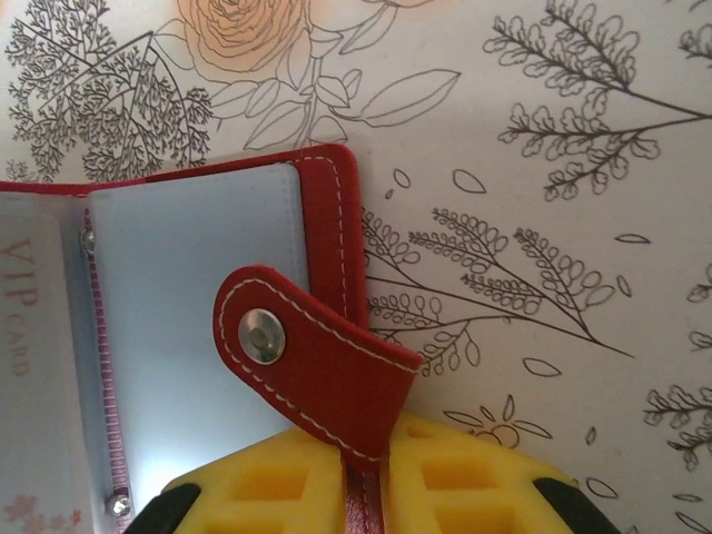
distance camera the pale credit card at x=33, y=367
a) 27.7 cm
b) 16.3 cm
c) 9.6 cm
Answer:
c
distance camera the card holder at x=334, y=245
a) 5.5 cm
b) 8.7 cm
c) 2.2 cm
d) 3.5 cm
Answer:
b
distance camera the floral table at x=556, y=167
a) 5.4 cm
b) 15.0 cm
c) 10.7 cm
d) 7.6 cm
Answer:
d
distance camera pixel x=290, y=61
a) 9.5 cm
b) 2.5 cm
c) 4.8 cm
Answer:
a
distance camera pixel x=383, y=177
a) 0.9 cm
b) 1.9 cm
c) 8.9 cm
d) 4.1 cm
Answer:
c
